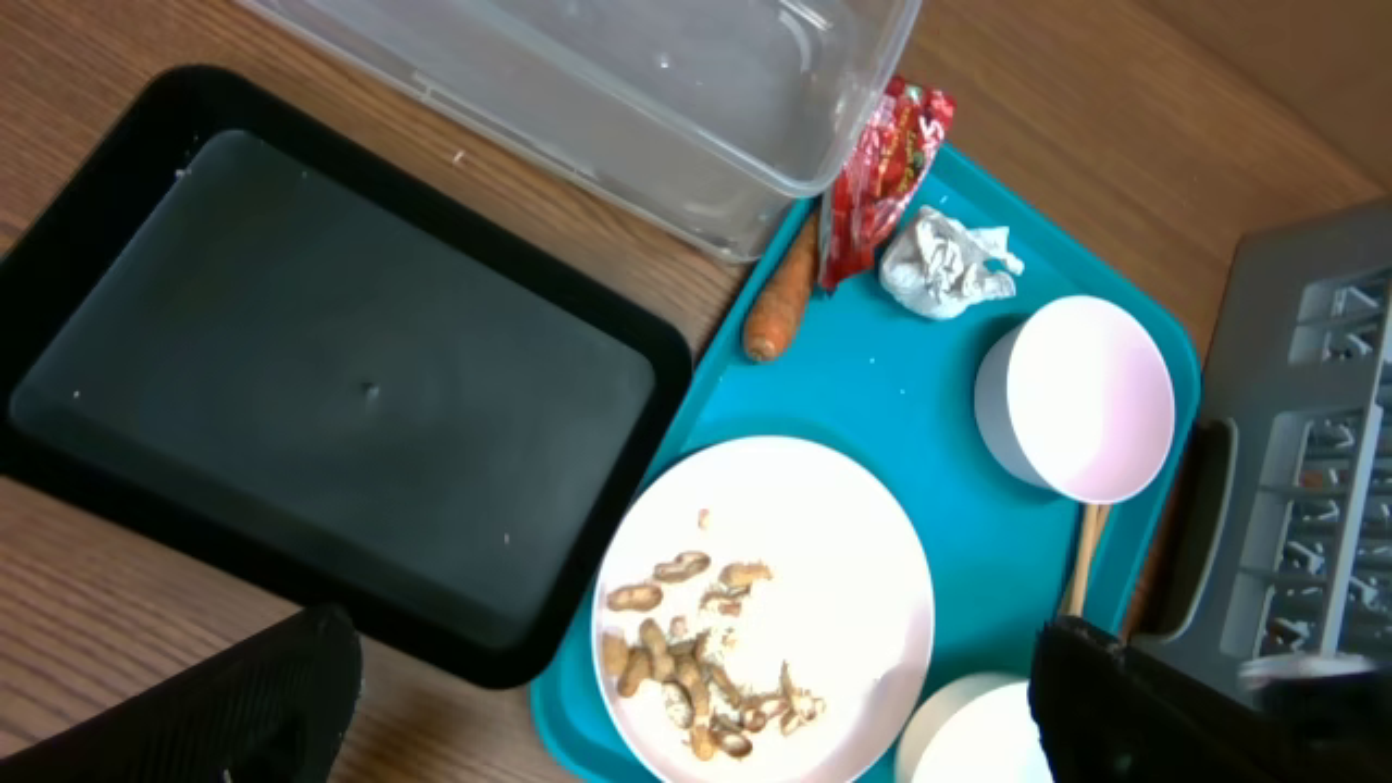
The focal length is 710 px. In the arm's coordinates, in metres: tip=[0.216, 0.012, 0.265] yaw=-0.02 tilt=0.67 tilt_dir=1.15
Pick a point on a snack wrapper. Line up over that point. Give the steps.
Snack wrapper: at (940, 279)
Spot straight below the gripper: (532, 538)
Offset right in the image ≈ 0.208 m
Offset up in the image ≈ 0.142 m
Image right, in the arm's axes = (cos(yaw), sin(yaw)) = (cos(-0.02), sin(-0.02)) = (1.000, -0.020)
Image up, in the arm's axes = (-sin(yaw), cos(yaw)) = (0.020, 1.000)
Move = offset right · image right + offset up · image up = 0.208 · (1.000, -0.020) + 0.142 · (0.020, 1.000) = (0.211, 0.138) m
New position = tip + move = (0.216, 0.012) + (0.211, 0.138) = (0.427, 0.150) m
Distance to move = √(0.211² + 0.138²) = 0.252 m
Lined up already (within 0.02 m)? 0.252 ≥ 0.02, so no
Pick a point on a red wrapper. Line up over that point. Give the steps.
Red wrapper: at (881, 175)
Spot straight below the gripper: (532, 538)
Offset right in the image ≈ 0.184 m
Offset up in the image ≈ 0.207 m
Image right, in the arm's axes = (cos(yaw), sin(yaw)) = (cos(-0.02), sin(-0.02)) = (1.000, -0.020)
Image up, in the arm's axes = (-sin(yaw), cos(yaw)) = (0.020, 1.000)
Move = offset right · image right + offset up · image up = 0.184 · (1.000, -0.020) + 0.207 · (0.020, 1.000) = (0.188, 0.203) m
New position = tip + move = (0.216, 0.012) + (0.188, 0.203) = (0.404, 0.215) m
Distance to move = √(0.188² + 0.203²) = 0.277 m
Lined up already (within 0.02 m)? 0.277 ≥ 0.02, so no
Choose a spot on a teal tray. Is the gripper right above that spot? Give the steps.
Teal tray: at (862, 392)
Spot straight below the gripper: (532, 538)
Offset right in the image ≈ 0.183 m
Offset up in the image ≈ 0.084 m
Image right, in the arm's axes = (cos(yaw), sin(yaw)) = (cos(-0.02), sin(-0.02)) = (1.000, -0.020)
Image up, in the arm's axes = (-sin(yaw), cos(yaw)) = (0.020, 1.000)
Move = offset right · image right + offset up · image up = 0.183 · (1.000, -0.020) + 0.084 · (0.020, 1.000) = (0.185, 0.080) m
New position = tip + move = (0.216, 0.012) + (0.185, 0.080) = (0.401, 0.092) m
Distance to move = √(0.185² + 0.080²) = 0.202 m
Lined up (within 0.02 m)? 0.202 ≥ 0.02, so no
